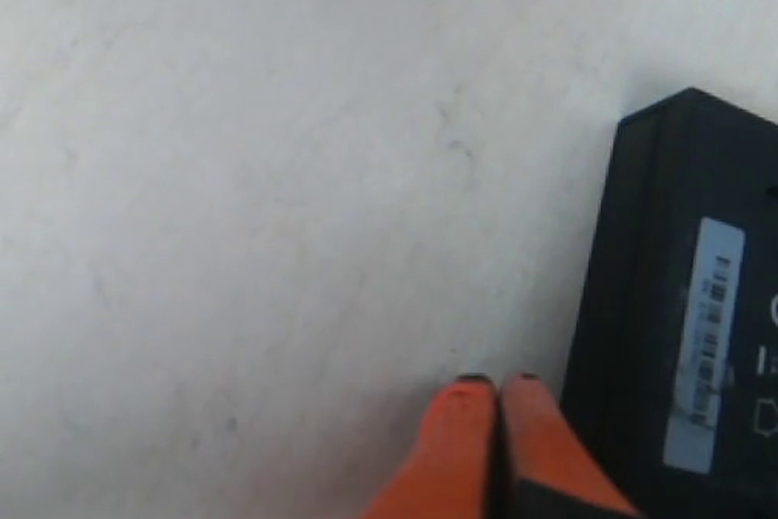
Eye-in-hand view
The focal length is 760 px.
The distance from the camera to the black network box at (727, 384) comes out to 12 centimetres.
Centering the tool tip on the black network box at (727, 384) calls for a sideways translation of 4 centimetres right.
